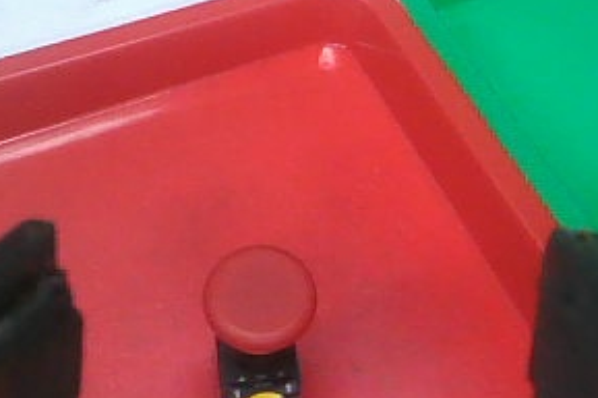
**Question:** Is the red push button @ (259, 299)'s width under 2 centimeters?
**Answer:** Nope

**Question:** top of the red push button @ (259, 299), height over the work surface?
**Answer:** Approx. 8 centimeters

